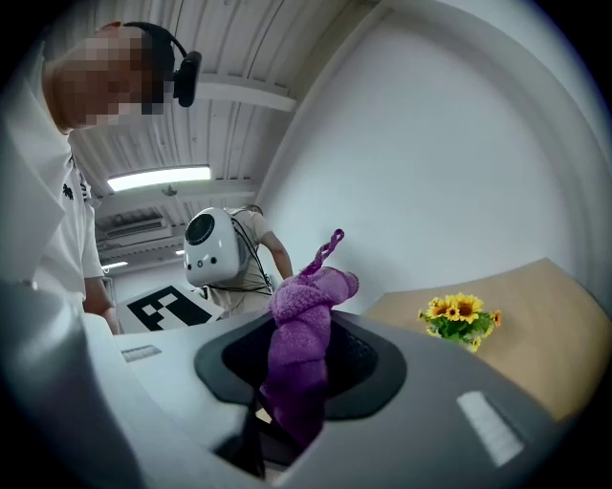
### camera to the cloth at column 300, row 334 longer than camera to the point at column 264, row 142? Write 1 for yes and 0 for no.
0

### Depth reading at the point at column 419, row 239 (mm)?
Looks like 679 mm.

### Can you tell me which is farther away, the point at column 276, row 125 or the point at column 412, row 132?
Looks like the point at column 276, row 125.

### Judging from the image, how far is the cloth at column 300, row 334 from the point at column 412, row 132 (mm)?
Just about 1010 mm.

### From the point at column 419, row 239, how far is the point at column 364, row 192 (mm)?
~460 mm

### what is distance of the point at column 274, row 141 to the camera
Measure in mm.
Looks like 1588 mm.

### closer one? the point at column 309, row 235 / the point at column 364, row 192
The point at column 364, row 192 is closest.

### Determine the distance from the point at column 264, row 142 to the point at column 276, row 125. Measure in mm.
Estimated: 343 mm.

